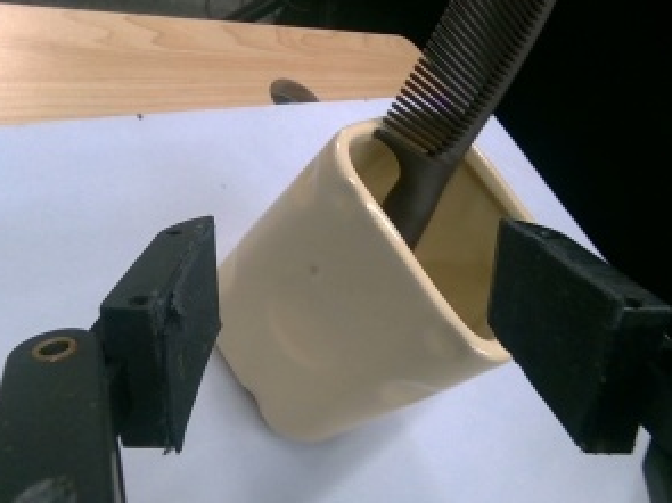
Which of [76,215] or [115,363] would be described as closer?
[115,363]

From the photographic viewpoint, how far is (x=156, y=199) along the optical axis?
0.764ft

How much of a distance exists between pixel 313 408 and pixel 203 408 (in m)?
0.048

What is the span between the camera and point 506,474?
0.276m

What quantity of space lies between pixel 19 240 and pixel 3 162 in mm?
38

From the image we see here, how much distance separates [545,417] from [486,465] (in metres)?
0.075

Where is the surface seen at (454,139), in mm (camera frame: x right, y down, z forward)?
(40, -38, 170)

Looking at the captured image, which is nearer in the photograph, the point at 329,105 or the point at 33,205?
the point at 33,205

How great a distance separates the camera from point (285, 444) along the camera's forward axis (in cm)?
20.8

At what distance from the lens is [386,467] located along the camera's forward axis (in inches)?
9.15

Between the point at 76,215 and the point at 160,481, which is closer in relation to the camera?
the point at 160,481

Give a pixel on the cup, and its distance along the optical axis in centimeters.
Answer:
(358, 306), 14.8 centimeters

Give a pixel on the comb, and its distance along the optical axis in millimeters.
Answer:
[461, 78], 162 millimeters

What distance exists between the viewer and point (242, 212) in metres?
0.261

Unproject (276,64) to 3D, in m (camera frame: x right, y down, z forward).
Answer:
(-0.048, -0.149, 0.391)

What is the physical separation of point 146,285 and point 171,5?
66.09 inches

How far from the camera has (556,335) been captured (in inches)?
3.38

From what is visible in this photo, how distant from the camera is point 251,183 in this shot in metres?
0.277

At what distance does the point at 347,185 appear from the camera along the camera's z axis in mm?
139
